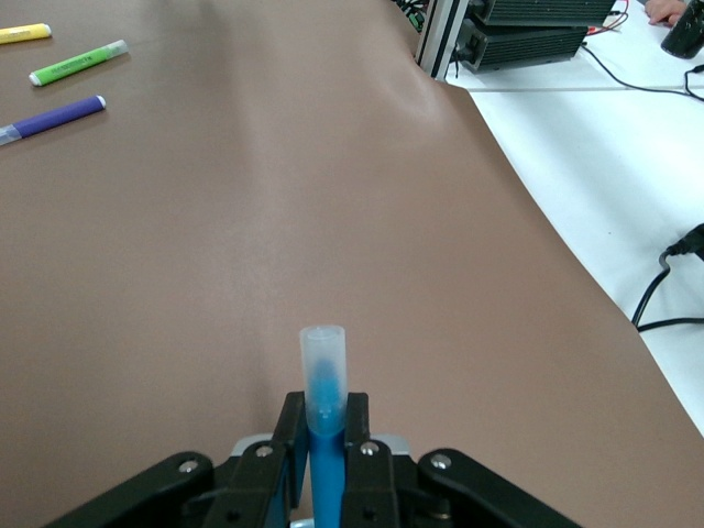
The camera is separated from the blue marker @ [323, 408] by 5.6 inches.
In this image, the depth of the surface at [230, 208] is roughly 17.0 inches.
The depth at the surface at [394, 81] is 24.2 inches.
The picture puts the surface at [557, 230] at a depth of 19.4 inches.
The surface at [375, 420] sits 12.8 inches from the camera.
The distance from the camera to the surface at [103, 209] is 16.1 inches.
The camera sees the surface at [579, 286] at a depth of 17.0 inches.
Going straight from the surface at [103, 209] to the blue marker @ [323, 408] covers 14.5 inches.
